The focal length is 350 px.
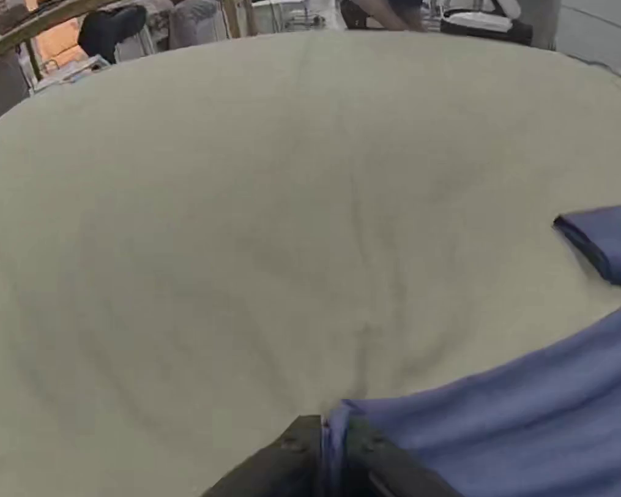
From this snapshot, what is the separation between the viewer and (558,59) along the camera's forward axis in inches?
23.08

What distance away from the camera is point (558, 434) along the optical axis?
0.098 meters

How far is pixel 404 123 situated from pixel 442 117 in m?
0.046

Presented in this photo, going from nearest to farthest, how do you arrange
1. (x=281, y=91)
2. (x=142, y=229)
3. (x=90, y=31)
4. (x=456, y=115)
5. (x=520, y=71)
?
(x=142, y=229), (x=456, y=115), (x=281, y=91), (x=520, y=71), (x=90, y=31)

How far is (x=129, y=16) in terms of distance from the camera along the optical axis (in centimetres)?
181.5

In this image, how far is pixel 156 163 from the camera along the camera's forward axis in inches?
11.11

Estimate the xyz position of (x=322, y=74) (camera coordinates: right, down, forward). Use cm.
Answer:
(1.4, -22.8, 42.2)

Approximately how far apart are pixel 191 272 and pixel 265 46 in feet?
1.842

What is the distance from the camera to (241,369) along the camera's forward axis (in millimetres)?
142

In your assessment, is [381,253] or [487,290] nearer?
[487,290]

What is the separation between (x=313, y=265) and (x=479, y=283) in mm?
87

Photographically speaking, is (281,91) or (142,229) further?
(281,91)

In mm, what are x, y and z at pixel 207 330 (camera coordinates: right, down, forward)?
(-49, 38, 158)

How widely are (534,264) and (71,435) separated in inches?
9.96

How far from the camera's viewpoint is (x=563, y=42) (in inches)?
80.29

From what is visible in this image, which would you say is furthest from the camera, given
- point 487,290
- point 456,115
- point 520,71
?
point 520,71

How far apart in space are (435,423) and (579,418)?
0.212ft

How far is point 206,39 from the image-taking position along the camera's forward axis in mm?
1903

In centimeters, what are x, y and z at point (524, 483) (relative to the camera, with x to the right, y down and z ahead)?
(7.5, 8.2, 8.8)

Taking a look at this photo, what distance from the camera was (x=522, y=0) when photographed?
236.0 cm

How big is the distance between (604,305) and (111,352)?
26.2cm

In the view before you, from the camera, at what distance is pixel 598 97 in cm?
40.5

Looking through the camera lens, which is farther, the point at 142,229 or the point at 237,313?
the point at 142,229
